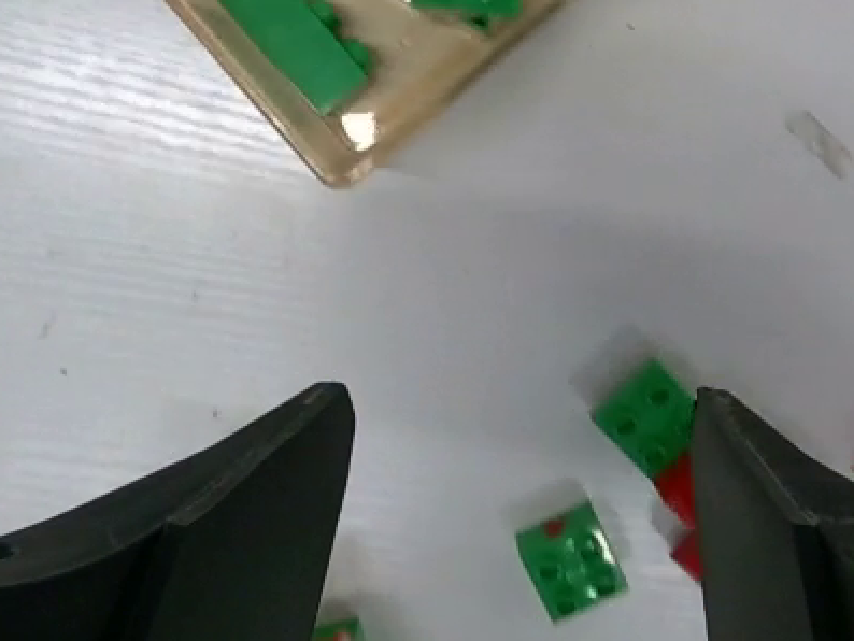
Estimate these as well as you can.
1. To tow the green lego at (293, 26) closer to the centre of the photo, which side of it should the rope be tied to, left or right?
right
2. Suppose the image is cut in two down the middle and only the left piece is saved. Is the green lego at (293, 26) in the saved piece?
yes
